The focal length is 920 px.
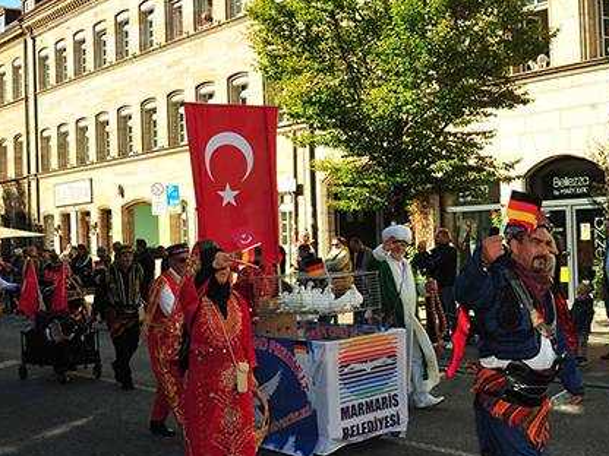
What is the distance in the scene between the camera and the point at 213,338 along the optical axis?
588cm

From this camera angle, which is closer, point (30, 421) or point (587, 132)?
point (30, 421)

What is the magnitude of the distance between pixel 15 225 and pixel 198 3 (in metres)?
20.0

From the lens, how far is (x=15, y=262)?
29.4m

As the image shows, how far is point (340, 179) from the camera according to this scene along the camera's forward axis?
56.5 feet

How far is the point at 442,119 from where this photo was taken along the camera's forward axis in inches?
620

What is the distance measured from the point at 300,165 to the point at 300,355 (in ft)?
65.2

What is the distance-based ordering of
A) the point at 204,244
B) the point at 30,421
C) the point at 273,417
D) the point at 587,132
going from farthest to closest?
the point at 587,132
the point at 30,421
the point at 273,417
the point at 204,244

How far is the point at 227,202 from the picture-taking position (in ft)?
25.6

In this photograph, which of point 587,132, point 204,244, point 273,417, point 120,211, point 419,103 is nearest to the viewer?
point 204,244

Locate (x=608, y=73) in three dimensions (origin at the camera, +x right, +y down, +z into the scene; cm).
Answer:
(620, -316, 1832)

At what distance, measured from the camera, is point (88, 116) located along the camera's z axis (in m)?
38.7

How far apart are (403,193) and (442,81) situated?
2.27 metres

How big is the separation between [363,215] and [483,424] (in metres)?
21.5

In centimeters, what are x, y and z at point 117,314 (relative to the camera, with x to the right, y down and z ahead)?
(-235, 110, 1178)

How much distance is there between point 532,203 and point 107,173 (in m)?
33.6

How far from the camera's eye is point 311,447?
7388 millimetres

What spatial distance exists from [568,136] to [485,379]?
1532 cm

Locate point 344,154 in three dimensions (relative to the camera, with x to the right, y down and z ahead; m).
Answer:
(0.78, -1.42, 17.65)

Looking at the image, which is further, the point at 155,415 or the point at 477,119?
the point at 477,119

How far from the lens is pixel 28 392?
1190cm

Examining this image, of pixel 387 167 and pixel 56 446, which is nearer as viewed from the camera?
pixel 56 446

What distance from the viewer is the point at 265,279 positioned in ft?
27.4
